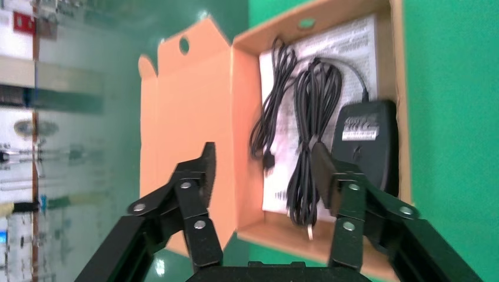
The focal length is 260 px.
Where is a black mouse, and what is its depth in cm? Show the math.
Position in the image: (365, 141)
Edge pixels: (332, 147), (398, 147)
Apparent size = 398 - 332 = 66 px
Physical size ≈ 5.6 cm
Depth = focal length * physical size / apparent size = 260 * 5.6 / 66 = 22.1 cm
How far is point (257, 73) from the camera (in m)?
0.34
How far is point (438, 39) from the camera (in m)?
0.21
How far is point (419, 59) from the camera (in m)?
0.22
